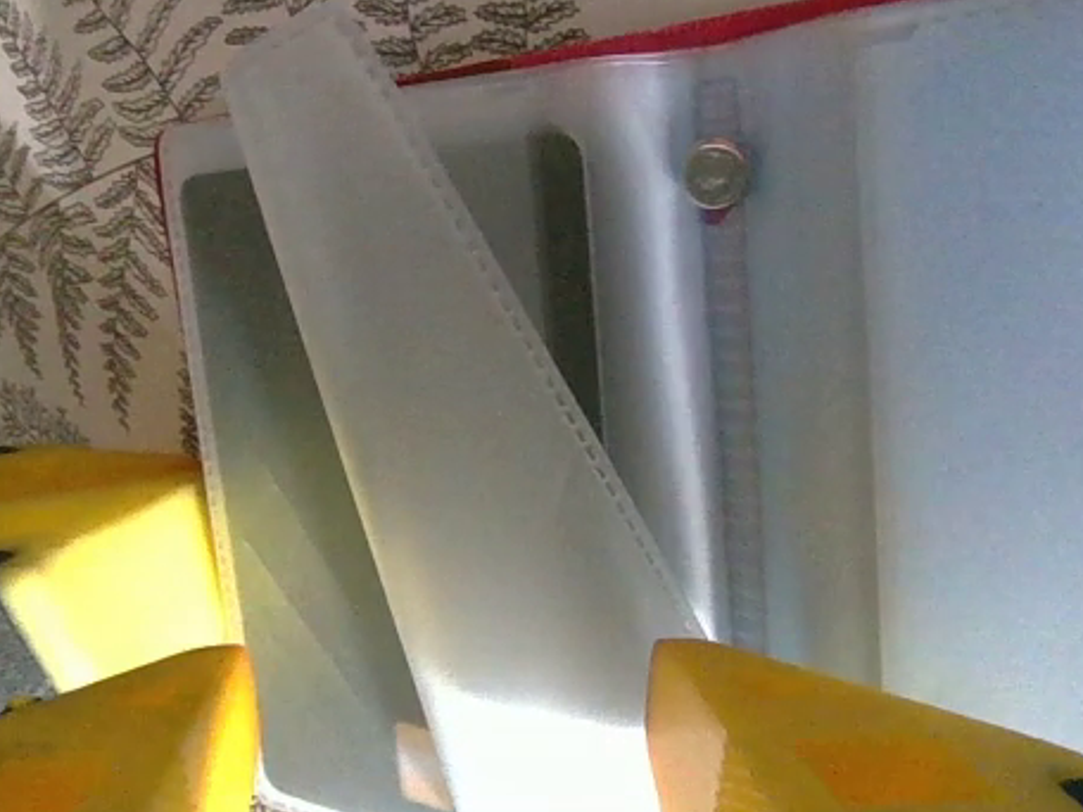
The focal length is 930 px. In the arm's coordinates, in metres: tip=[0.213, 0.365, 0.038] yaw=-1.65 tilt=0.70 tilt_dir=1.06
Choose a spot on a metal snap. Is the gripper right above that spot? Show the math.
Metal snap: pixel (713, 174)
Spot straight below the gripper: (532, 634)
Gap right in the picture ≈ 0.018 m
Gap up in the picture ≈ 0.051 m
Picture right, in the arm's axes = (cos(yaw), sin(yaw)) = (cos(-1.65), sin(-1.65)) = (-0.079, -0.997)
Picture up, in the arm's axes = (-sin(yaw), cos(yaw)) = (0.997, -0.079)
Move = gap right × picture right + gap up × picture up = 0.018 × (-0.079, -0.997) + 0.051 × (0.997, -0.079) = (0.049, -0.022) m
Target = tip + move = (0.213, 0.365) + (0.049, -0.022) = (0.262, 0.343) m
Length of the move = √(0.049² + (-0.022)²) = 0.054 m
Lined up (within 0.02 m)? 0.054 ≥ 0.02, so no
